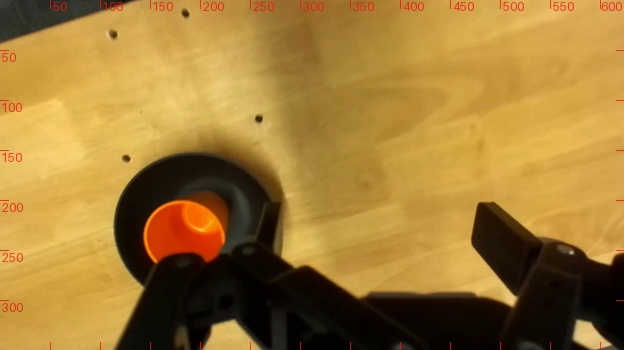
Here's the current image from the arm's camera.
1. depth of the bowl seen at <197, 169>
40.1 centimetres
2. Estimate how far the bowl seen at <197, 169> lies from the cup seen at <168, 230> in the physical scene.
7.4 centimetres
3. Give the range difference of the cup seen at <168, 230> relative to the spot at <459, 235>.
-6.4 centimetres
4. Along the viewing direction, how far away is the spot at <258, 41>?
39.1 centimetres
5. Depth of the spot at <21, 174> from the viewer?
41.3 centimetres
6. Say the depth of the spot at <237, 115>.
40.9 centimetres
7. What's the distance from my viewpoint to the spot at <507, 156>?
43.6 centimetres
